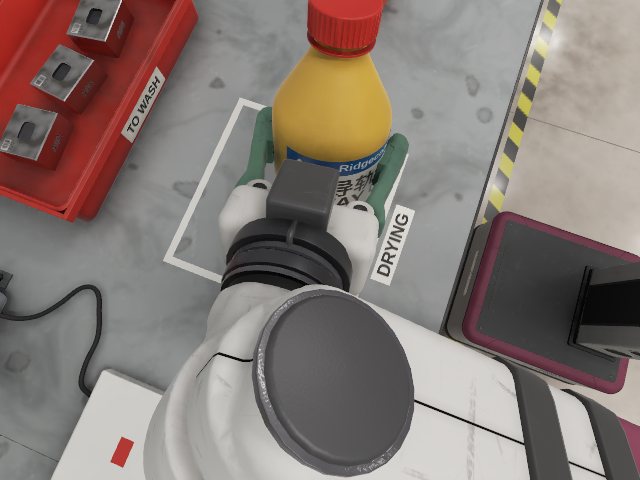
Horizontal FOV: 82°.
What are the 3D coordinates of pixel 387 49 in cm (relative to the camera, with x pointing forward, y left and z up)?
(46.1, -8.4, 23.8)

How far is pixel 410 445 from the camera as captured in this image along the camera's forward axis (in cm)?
8.9

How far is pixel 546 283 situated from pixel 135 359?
1006 millimetres

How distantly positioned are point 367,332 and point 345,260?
0.094 metres

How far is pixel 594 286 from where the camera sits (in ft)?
3.115

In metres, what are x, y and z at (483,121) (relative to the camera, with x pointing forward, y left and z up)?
(0.437, -0.194, 0.140)

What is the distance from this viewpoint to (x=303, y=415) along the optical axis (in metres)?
0.078

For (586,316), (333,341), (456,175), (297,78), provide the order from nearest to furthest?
(333,341) < (297,78) < (456,175) < (586,316)

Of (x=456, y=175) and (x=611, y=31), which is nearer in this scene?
(x=456, y=175)

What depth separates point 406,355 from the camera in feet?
0.337

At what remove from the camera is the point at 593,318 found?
912 millimetres

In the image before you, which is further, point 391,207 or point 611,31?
point 611,31

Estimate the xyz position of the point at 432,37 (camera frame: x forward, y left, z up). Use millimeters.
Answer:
(463, -141, 254)

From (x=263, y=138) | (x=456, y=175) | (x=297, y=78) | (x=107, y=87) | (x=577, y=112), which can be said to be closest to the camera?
(x=297, y=78)

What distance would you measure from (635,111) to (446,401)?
69.27 inches

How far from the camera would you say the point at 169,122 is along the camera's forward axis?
44.7 cm

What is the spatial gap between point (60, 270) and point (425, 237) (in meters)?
0.409

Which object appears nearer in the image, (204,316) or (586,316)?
(204,316)

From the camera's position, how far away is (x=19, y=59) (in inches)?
18.34

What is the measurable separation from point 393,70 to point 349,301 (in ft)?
1.402

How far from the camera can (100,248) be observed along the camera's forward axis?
0.416 m

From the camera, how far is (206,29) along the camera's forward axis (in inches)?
18.64

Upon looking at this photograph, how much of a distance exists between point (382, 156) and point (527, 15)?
1.210 ft
